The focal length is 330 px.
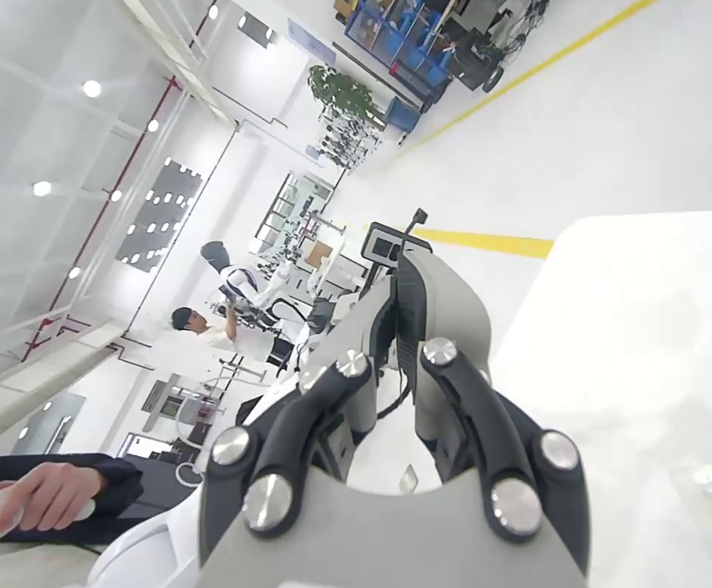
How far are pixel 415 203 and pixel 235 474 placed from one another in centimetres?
370.1

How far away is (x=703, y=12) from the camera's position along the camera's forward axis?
1132 mm

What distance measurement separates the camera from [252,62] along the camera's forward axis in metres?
6.142

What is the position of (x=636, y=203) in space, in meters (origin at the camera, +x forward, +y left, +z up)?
(1.115, -1.096, 0.353)

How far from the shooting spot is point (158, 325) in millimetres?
6882

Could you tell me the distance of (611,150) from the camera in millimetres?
1317

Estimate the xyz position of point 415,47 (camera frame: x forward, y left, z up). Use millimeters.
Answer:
(4081, -813, 3331)

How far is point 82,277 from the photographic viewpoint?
20.922 feet

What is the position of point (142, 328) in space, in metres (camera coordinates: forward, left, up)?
(6.845, 3.990, -0.612)

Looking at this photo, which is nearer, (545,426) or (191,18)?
(545,426)

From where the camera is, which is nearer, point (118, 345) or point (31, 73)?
point (31, 73)

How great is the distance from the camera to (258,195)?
6.793 m

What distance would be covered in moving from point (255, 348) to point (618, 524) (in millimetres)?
3071

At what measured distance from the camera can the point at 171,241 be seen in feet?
22.134

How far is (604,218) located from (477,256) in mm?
1635

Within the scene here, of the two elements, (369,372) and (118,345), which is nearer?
(369,372)

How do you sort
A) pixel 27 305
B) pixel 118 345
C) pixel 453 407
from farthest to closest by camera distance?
pixel 118 345
pixel 27 305
pixel 453 407

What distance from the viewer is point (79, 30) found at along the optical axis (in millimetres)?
4484

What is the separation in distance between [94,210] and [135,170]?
3.204 feet

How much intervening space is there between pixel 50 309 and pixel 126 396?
6.321ft

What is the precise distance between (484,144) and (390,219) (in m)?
1.698

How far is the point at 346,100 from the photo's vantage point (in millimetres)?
5208

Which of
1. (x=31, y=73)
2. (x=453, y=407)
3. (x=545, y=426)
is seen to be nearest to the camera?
(x=453, y=407)
